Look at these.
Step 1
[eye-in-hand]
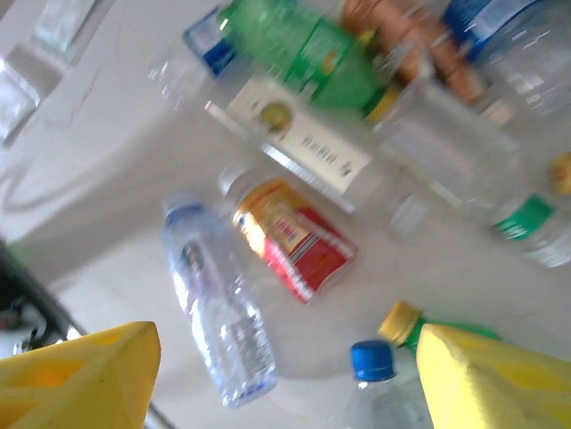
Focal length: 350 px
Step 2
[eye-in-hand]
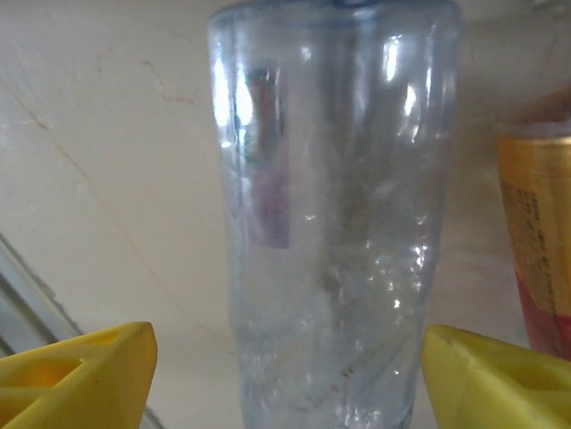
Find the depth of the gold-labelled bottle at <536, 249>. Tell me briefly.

8.3 cm from the camera.

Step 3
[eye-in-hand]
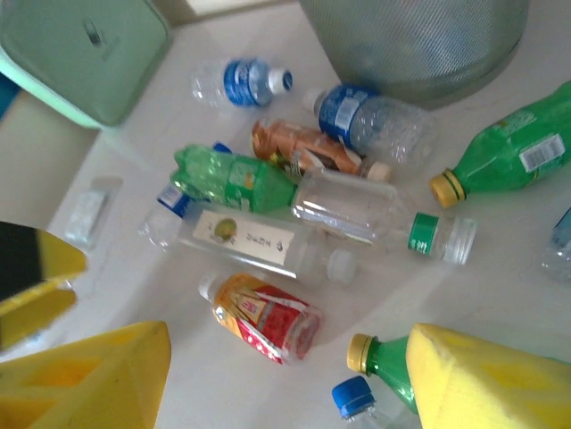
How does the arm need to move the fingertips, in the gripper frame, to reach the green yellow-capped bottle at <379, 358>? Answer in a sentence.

I'd say 7.2 cm to the right, 15.1 cm down and 12.5 cm forward.

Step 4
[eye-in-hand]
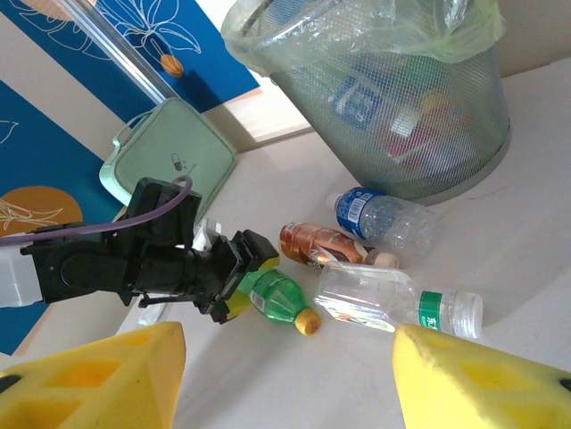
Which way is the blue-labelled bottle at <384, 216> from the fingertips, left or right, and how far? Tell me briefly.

Probably 11.5 cm to the right.

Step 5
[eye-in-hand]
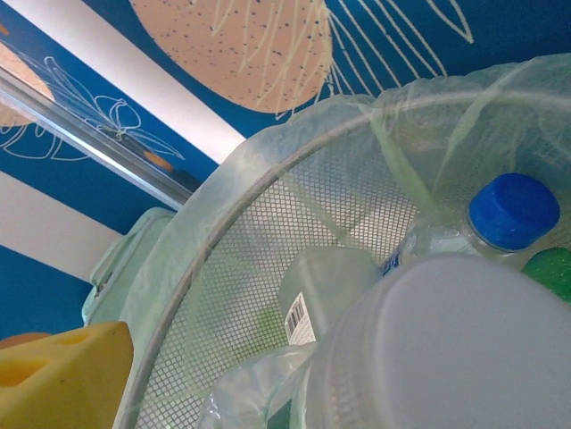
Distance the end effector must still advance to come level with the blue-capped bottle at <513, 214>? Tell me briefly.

Around 6.5 cm to go.

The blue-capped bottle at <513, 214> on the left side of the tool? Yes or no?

no

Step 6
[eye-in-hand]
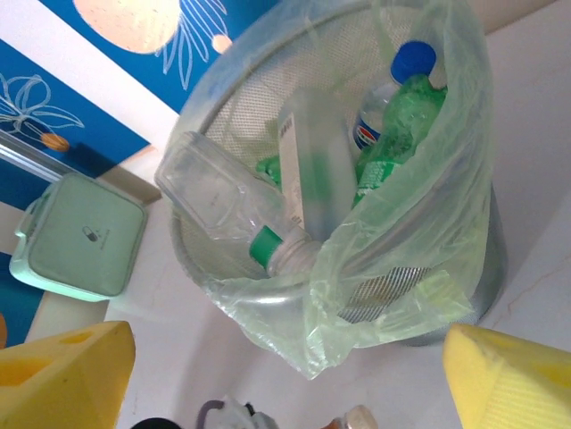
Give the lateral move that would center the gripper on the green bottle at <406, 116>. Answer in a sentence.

I'd say 8.4 cm to the right.

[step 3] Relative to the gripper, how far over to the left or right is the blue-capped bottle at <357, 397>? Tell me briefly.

Something like 5.4 cm to the right.

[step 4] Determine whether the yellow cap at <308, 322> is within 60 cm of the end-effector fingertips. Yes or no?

yes

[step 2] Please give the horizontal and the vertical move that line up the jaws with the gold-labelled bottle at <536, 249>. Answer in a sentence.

Jog 5.9 cm to the right and 2.8 cm up.

